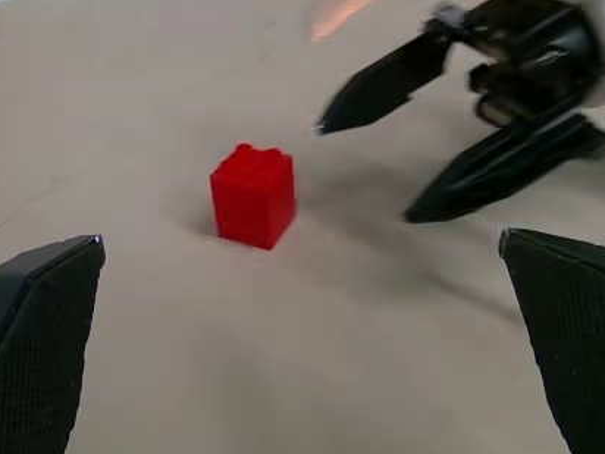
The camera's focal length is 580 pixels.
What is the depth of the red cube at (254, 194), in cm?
27.5
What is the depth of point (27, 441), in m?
0.069
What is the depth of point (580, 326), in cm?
7.9
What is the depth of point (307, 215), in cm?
30.3
